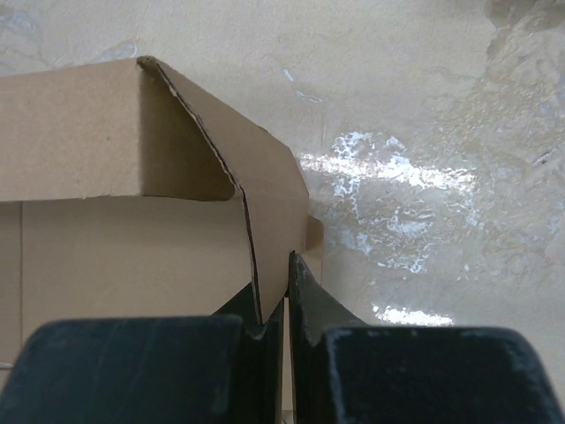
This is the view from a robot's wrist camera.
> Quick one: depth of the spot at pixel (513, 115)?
20.1cm
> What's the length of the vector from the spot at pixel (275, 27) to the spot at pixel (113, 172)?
18.2cm
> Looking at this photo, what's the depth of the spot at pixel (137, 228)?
22.5cm
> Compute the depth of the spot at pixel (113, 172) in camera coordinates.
7.4cm
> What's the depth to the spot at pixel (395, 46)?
20.8cm
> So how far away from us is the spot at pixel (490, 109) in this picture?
20.2cm
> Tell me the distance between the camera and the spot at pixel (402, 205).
21.1cm
